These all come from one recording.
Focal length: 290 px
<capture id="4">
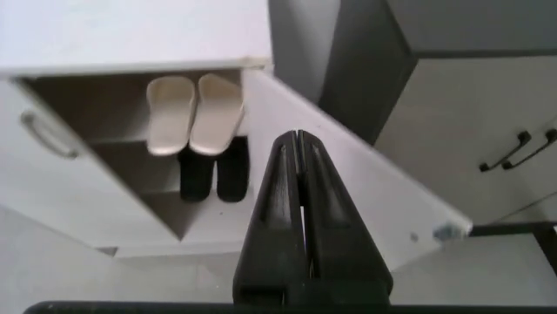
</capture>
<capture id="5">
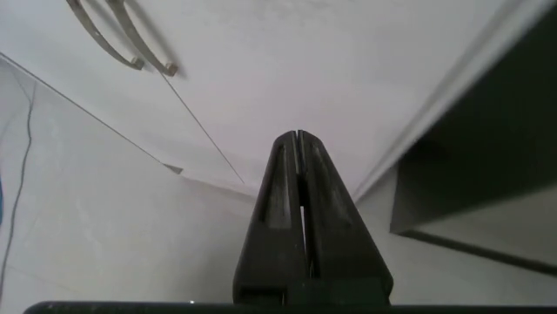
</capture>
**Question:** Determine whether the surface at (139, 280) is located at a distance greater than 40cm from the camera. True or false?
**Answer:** True.

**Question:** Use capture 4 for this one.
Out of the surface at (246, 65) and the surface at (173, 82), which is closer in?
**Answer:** surface at (246, 65)

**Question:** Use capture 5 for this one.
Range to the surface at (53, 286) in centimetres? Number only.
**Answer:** 95.3

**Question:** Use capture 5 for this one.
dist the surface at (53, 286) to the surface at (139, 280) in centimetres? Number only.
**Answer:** 29.5

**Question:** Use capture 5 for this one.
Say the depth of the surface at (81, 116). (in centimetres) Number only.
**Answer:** 119.6

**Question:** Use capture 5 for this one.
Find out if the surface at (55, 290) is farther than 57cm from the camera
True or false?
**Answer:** True.

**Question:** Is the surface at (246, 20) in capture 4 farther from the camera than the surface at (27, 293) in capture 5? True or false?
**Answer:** False.

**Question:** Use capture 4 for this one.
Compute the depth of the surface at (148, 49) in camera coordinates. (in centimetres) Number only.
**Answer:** 35.8

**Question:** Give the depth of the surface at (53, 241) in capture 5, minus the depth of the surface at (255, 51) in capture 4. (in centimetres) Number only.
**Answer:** 65.7

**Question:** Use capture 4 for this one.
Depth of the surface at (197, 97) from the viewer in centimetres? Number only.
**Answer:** 57.0

